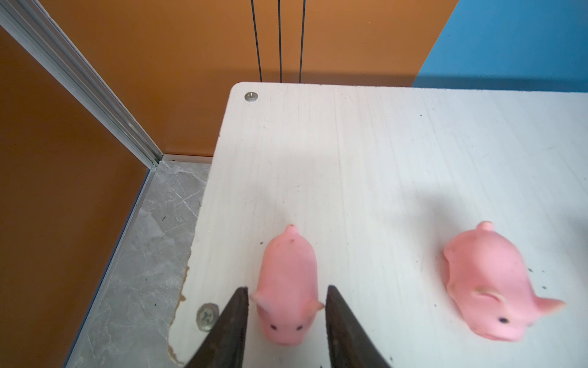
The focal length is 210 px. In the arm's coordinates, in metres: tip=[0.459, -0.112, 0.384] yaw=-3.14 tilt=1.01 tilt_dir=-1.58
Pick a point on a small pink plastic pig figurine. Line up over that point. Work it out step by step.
Small pink plastic pig figurine: at (501, 307)
Spot straight below the gripper: (285, 299)
Gap right in the picture ≈ 0.094 m
Gap up in the picture ≈ -0.004 m
Picture right, in the arm's axes = (cos(yaw), sin(yaw)) = (cos(-3.14), sin(-3.14)) = (-1.000, -0.002)
Picture up, in the arm's axes = (-sin(yaw), cos(yaw)) = (0.002, -1.000)
Move = gap right · picture right + gap up · picture up = 0.094 · (-1.000, -0.002) + (-0.004) · (0.002, -1.000) = (-0.094, 0.004) m
New position = tip + move = (0.459, -0.112) + (-0.094, 0.004) = (0.365, -0.108) m
Distance to move = √((-0.094)² + 0.004²) = 0.094 m
Already lined up (within 0.02 m)? 0.094 ≥ 0.02, so no
